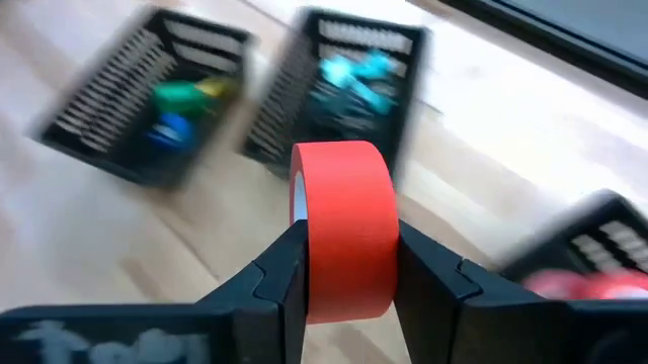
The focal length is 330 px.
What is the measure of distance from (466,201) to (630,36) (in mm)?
237

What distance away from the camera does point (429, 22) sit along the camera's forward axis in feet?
1.15

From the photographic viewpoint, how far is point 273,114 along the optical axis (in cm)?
26.4

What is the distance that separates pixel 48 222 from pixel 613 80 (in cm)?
51.1

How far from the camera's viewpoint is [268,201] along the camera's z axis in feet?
0.88

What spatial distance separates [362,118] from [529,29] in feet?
0.63

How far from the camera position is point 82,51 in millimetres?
361

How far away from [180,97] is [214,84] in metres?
0.03

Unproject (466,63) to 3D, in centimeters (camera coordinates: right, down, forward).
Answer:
(14.1, -11.6, 32.2)

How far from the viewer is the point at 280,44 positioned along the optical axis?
34.7 centimetres

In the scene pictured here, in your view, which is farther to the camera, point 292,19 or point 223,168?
point 292,19

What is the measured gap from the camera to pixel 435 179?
27.0cm

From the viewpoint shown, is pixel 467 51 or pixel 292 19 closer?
pixel 467 51

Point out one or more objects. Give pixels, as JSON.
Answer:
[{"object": "curved outer band", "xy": [350, 233]}]

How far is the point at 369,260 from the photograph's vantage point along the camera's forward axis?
0.09 meters

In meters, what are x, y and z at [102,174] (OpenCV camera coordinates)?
(-0.195, -0.006, 0.290)

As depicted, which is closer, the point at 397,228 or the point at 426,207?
the point at 397,228

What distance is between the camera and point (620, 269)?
0.21 m
